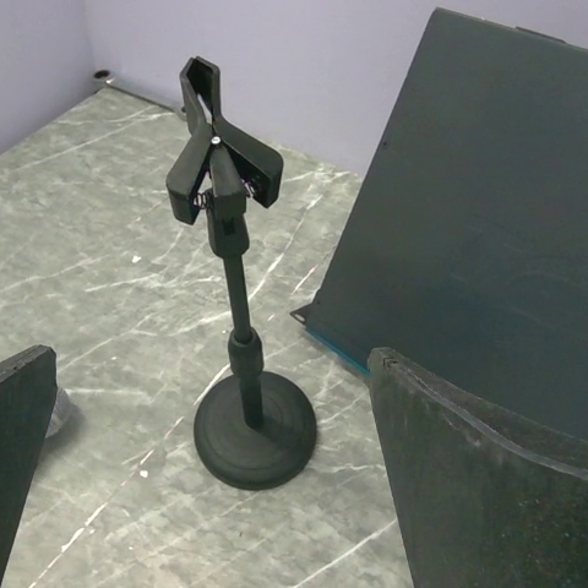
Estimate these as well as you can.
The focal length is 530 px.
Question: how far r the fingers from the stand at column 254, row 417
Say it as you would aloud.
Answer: Thirty-one centimetres.

